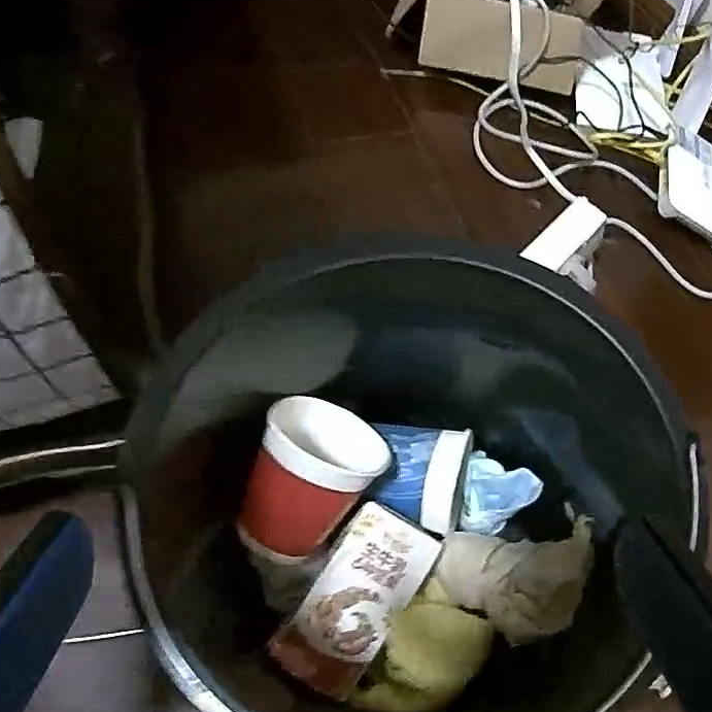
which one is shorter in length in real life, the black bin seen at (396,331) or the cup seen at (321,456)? cup
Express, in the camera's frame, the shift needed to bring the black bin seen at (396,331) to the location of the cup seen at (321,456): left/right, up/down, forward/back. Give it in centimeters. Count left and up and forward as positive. +4.0, -6.9, +0.1
